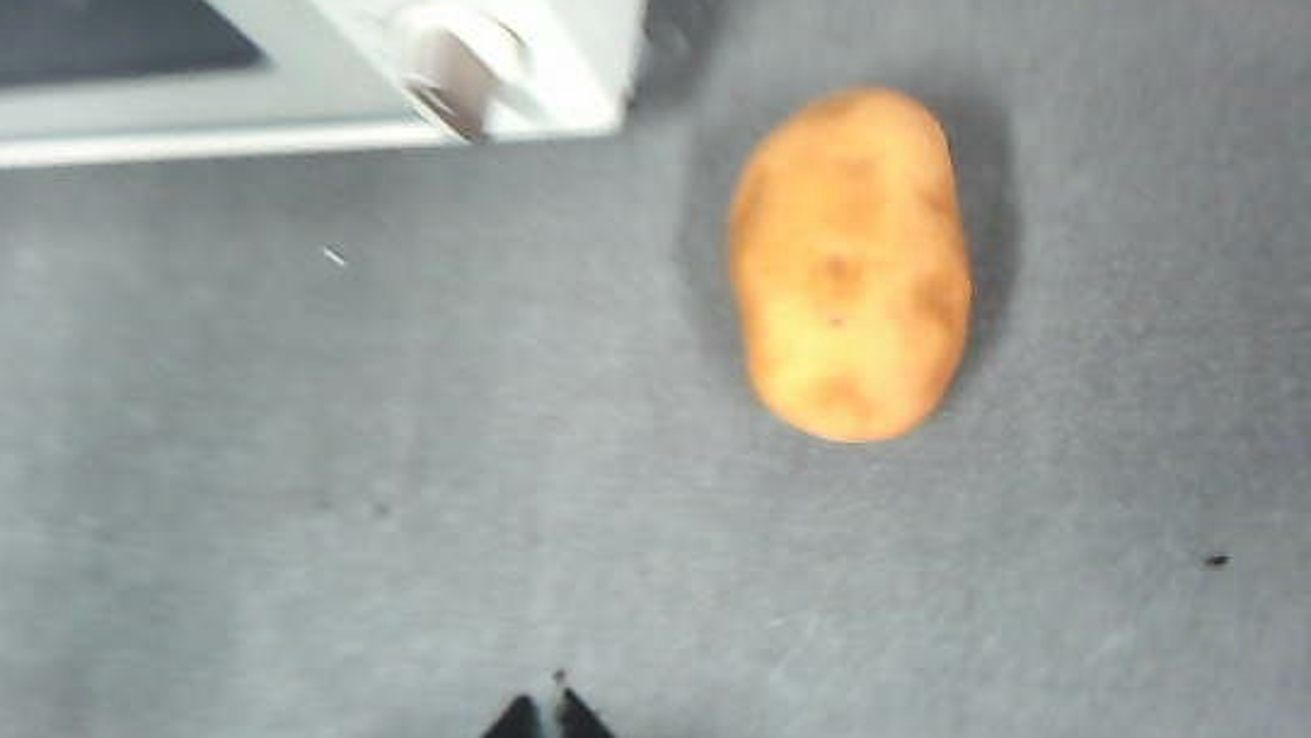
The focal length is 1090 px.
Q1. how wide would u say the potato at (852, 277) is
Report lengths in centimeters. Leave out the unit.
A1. 6.0

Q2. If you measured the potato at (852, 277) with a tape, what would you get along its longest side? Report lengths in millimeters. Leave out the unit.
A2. 93

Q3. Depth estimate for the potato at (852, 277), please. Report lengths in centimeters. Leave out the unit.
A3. 27.5

